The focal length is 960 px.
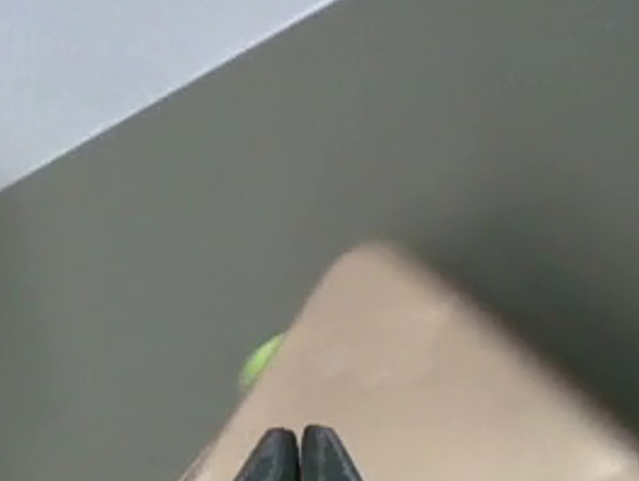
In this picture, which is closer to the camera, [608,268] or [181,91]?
[608,268]

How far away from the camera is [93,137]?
0.619m

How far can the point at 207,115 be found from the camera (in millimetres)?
556

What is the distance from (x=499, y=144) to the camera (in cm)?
43.3

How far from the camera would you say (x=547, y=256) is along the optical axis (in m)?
0.410

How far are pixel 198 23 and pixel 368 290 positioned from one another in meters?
0.210

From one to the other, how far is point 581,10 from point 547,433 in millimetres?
191

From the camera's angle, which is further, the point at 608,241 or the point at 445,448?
the point at 608,241

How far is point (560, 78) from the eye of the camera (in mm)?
419

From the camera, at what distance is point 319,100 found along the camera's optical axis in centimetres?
50.4

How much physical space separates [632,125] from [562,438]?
0.464 ft

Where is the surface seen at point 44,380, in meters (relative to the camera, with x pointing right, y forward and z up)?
(-0.180, 0.620, -0.092)

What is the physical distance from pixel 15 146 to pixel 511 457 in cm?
41.9

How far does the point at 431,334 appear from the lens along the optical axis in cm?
35.9

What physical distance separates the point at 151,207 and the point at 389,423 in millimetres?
262

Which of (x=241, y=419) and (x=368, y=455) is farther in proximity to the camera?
(x=241, y=419)

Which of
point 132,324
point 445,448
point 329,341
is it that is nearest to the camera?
point 445,448

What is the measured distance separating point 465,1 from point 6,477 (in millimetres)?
430

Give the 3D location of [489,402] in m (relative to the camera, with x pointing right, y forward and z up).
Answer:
(0.062, 0.342, -0.059)

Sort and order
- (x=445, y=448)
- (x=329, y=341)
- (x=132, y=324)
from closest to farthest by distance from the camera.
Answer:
(x=445, y=448)
(x=329, y=341)
(x=132, y=324)

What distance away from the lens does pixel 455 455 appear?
34.5 centimetres

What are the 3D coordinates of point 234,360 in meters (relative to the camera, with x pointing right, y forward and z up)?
(-0.046, 0.516, -0.066)

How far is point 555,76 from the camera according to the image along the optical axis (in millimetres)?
421
